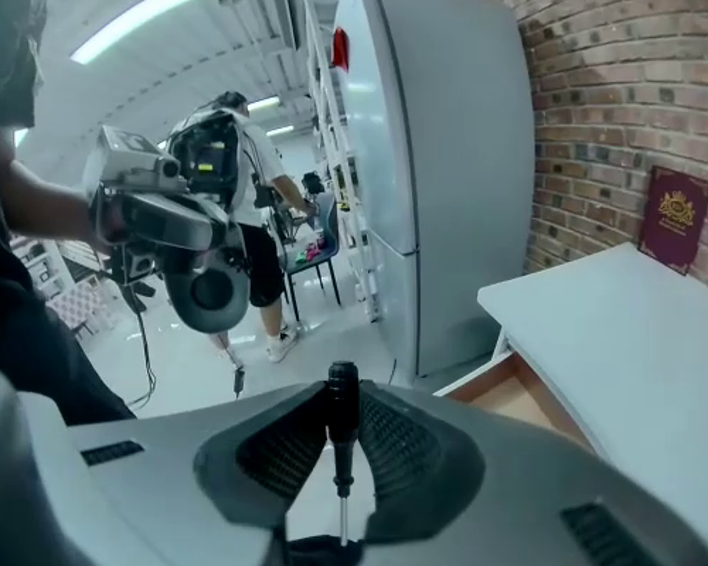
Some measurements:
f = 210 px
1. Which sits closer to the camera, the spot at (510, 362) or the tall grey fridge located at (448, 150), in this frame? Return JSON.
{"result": "spot at (510, 362)"}
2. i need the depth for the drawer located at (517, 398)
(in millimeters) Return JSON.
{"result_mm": 354}
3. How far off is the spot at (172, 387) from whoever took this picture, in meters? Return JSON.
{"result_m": 1.140}
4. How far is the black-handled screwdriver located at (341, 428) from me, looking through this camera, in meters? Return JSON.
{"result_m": 0.104}
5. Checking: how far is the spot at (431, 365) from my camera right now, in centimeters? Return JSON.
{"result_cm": 92.2}
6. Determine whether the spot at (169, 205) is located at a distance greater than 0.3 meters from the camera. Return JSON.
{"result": false}
